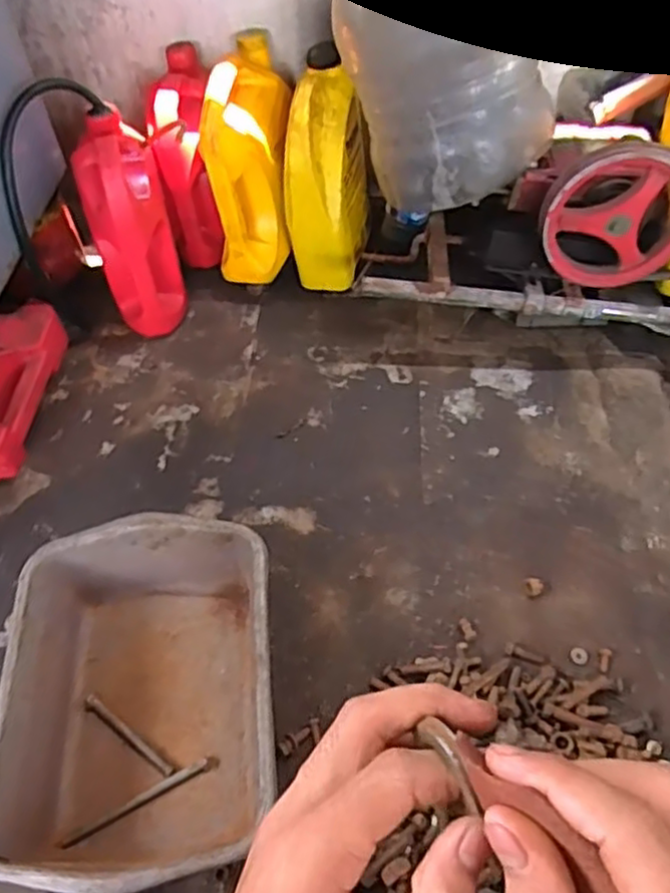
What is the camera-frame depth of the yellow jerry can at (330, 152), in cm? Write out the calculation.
Edges: (319, 42), (329, 292)
Real span across the line of sight ≈ 39.1 cm
Apparent span = √((329 − 319)² + (292 − 42)²) = 250 px
Focal length ≈ 690 px
Distance from the camera = focal length × real span ÷ apparent span = 690 × 39.1 ÷ 250 = 107.9 cm
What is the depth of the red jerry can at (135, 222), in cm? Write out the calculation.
Edges: (98, 114), (161, 337)
Real span across the line of sight ≈ 35.2 cm
Apparent span = √((161 − 98)² + (337 − 114)²) = 232 px
Distance from the camera = focal length × real span ÷ apparent span = 690 × 35.2 ÷ 232 = 104.7 cm
